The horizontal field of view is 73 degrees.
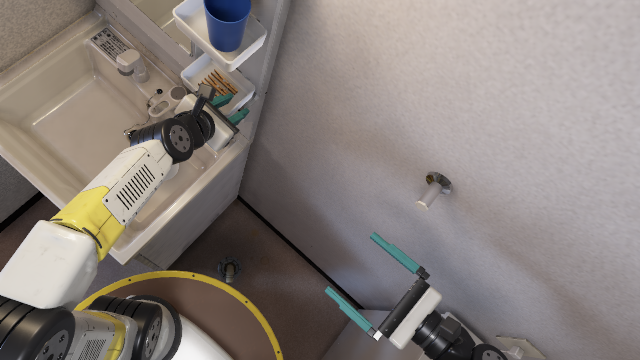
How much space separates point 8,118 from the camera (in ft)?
4.07

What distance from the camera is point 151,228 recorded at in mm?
1165

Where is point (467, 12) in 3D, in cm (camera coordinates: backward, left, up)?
(-50.8, -17.2, 19.5)

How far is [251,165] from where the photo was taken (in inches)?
60.22

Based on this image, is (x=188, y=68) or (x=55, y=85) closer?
(x=188, y=68)

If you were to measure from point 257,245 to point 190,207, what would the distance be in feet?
2.44

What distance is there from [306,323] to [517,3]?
1757 millimetres

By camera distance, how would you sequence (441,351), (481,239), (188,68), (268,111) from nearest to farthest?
1. (441,351)
2. (481,239)
3. (188,68)
4. (268,111)

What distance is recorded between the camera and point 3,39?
1103mm

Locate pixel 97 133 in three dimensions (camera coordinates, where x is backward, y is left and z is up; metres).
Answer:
(-1.362, 0.695, 0.145)

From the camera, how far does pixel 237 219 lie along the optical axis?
2029 mm

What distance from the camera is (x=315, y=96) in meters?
0.88

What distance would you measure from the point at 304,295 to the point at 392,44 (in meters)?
1.57

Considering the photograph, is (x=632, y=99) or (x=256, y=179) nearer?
(x=632, y=99)

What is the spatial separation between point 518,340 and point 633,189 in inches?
26.89

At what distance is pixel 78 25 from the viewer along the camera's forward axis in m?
1.26

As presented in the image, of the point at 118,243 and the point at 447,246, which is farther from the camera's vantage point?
the point at 118,243

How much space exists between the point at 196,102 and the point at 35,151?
0.74m

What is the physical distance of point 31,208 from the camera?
183.7 cm

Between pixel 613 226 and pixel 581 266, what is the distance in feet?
0.45

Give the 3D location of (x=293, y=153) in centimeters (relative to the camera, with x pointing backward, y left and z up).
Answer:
(-118.7, 7.2, 7.2)

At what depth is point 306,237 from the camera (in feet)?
5.76

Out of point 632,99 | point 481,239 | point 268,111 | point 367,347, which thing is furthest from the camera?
point 367,347
